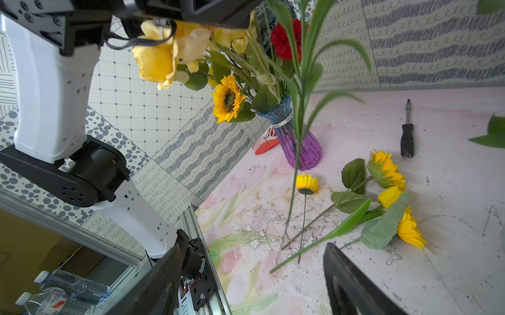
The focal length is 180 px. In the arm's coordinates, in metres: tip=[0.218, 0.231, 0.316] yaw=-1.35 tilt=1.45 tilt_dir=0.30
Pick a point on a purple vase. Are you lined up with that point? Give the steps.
Purple vase: pixel (311, 153)
Where the gripper would land if it went straight down: below the picture
Gap right in the picture ≈ 0.041 m
Gap up in the picture ≈ 0.357 m
Picture right, in the arm's axes = (cos(yaw), sin(yaw)) = (cos(-1.35), sin(-1.35)) = (0.219, -0.976)
Picture up, in the arm's axes = (-sin(yaw), cos(yaw)) = (0.976, 0.219)
Move = gap right × picture right + gap up × picture up = 0.041 × (0.219, -0.976) + 0.357 × (0.976, 0.219) = (0.357, 0.038) m
New position = tip + move = (0.218, 0.231) + (0.357, 0.038) = (0.575, 0.269) m
Length of the move = √(0.357² + 0.038²) = 0.359 m
Lined up (within 0.02 m)? 0.359 ≥ 0.02, so no
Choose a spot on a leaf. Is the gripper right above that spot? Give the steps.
Leaf: pixel (379, 230)
Where the gripper would land if it went straight down: below the picture
Gap right in the picture ≈ 0.089 m
Gap up in the picture ≈ 0.129 m
Picture right, in the arm's axes = (cos(yaw), sin(yaw)) = (cos(-1.35), sin(-1.35)) = (0.219, -0.976)
Picture up, in the arm's axes = (-sin(yaw), cos(yaw)) = (0.976, 0.219)
Move = gap right × picture right + gap up × picture up = 0.089 × (0.219, -0.976) + 0.129 × (0.976, 0.219) = (0.145, -0.059) m
New position = tip + move = (0.218, 0.231) + (0.145, -0.059) = (0.363, 0.172) m
Length of the move = √(0.145² + (-0.059)²) = 0.157 m
Lined up (within 0.02 m)? 0.157 ≥ 0.02, so no
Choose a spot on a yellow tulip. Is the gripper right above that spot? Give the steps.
Yellow tulip: pixel (388, 197)
Where the gripper would land if it went straight down: below the picture
Gap right in the picture ≈ 0.131 m
Gap up in the picture ≈ 0.177 m
Picture right, in the arm's axes = (cos(yaw), sin(yaw)) = (cos(-1.35), sin(-1.35)) = (0.219, -0.976)
Picture up, in the arm's axes = (-sin(yaw), cos(yaw)) = (0.976, 0.219)
Move = gap right × picture right + gap up × picture up = 0.131 × (0.219, -0.976) + 0.177 × (0.976, 0.219) = (0.201, -0.089) m
New position = tip + move = (0.218, 0.231) + (0.201, -0.089) = (0.419, 0.142) m
Length of the move = √(0.201² + (-0.089)²) = 0.220 m
Lined up (within 0.02 m)? 0.220 ≥ 0.02, so no
